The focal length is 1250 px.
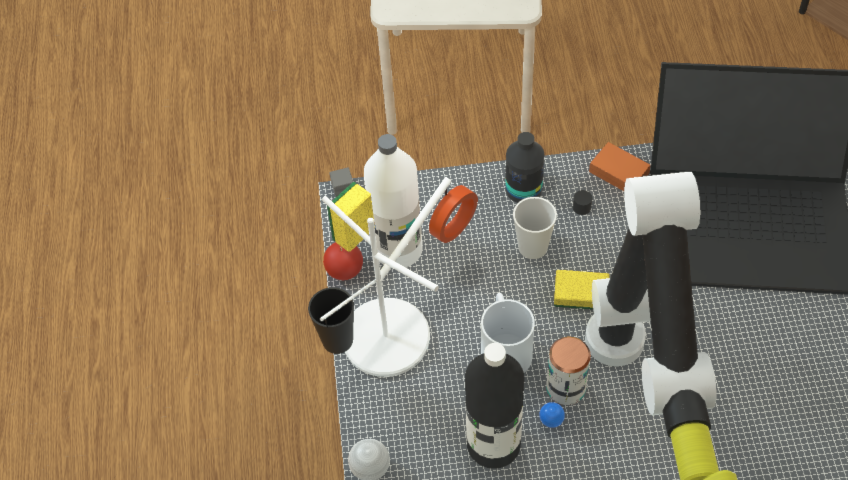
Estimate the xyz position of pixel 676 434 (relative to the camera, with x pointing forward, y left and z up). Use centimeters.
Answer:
(163.3, -32.9, -25.3)

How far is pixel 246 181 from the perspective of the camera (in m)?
3.506

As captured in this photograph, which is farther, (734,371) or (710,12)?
(710,12)

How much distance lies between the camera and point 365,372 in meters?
2.122

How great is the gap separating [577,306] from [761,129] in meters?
0.471

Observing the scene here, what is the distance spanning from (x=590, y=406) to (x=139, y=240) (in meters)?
1.720

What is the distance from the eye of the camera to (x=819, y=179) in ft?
7.516

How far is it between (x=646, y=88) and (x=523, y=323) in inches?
67.26

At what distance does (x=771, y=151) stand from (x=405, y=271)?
78.6 centimetres

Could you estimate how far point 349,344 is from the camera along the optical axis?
2.031 meters

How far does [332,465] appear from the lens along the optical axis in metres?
3.021

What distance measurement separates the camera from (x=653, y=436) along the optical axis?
2.041m

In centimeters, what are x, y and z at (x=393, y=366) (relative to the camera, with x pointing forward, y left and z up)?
(211.5, 5.1, -21.4)

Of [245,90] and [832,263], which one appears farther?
[245,90]

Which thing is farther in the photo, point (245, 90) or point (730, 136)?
point (245, 90)

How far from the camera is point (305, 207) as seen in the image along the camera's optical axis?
3.448 metres

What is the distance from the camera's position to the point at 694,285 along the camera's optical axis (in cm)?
219.2
